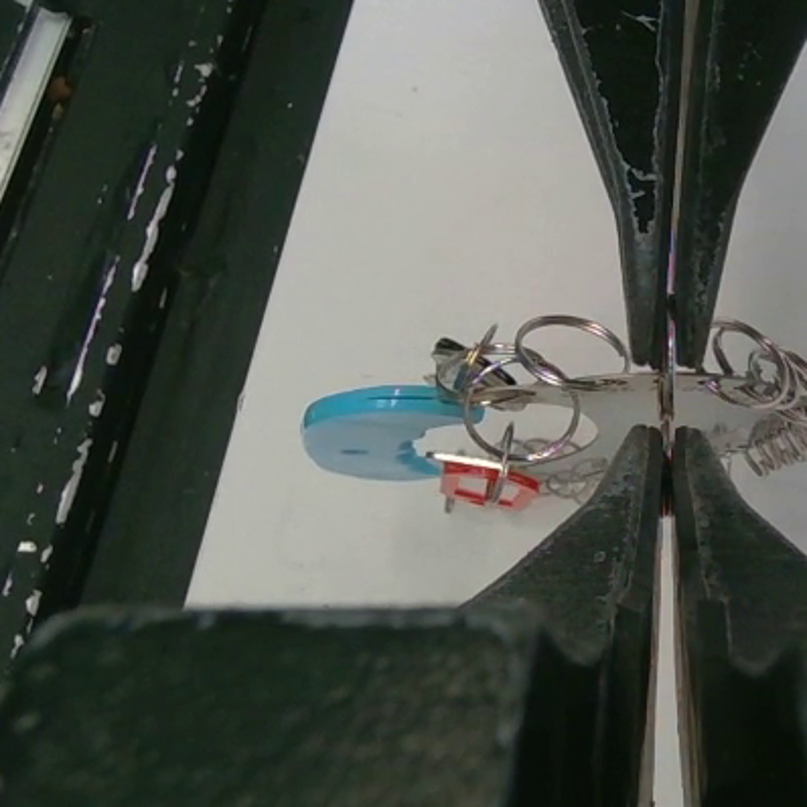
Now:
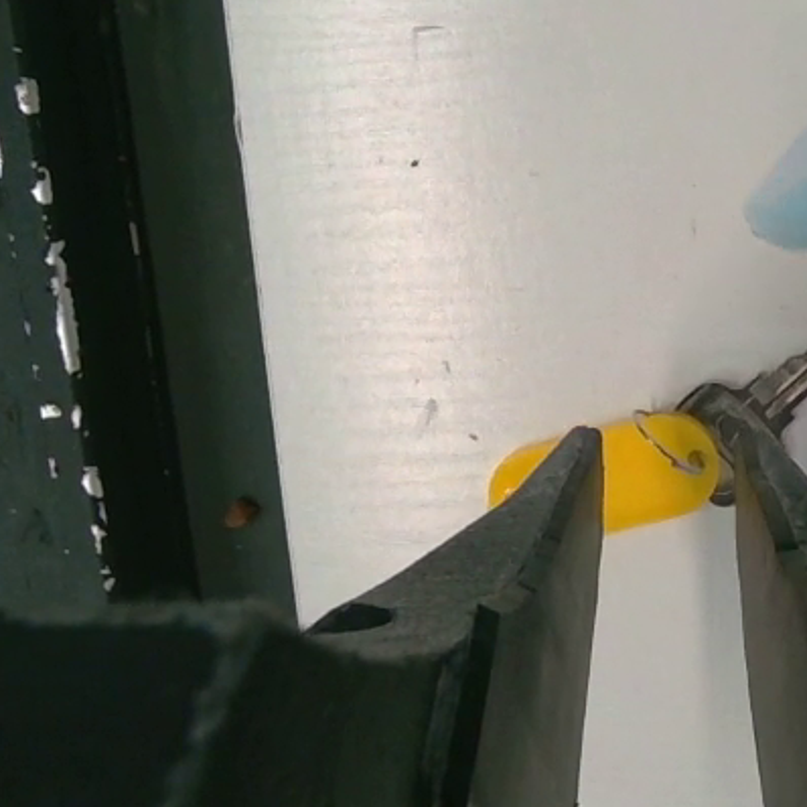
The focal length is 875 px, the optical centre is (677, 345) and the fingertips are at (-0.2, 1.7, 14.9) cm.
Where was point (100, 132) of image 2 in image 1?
[131, 385]
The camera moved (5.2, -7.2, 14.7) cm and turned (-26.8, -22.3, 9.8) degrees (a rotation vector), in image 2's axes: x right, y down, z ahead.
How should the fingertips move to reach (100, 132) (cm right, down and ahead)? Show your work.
In image 1: (131, 385)
Lens distortion: small
Corrected for the turn = (131, 385) rotated by (26.8, 22.3, -9.8) degrees = (490, 37)
Parallax in x = 490 − 100 = 390 px
Pixels from centre = 490 − 677 = -187 px
Depth = (focal length × move right − pixels from centre × move ahead) ÷ parallax = (875 × 5.2 − (-187) × 14.7) ÷ 390 = (4550 − (-2748.9)) ÷ 390 = 7298.9 ÷ 390 = 18.7 cm
Right of the camera ≈ -12.5 cm
Down from the camera ≈ -4.6 cm
From the fingertips = (right, down, depth) − fingertips = (-12.5, -4.6, 18.7) − (-0.2, 1.7, 14.9) = (-12.3, -6.3, 3.8) cm
Would closing now pinch that exact spot? no
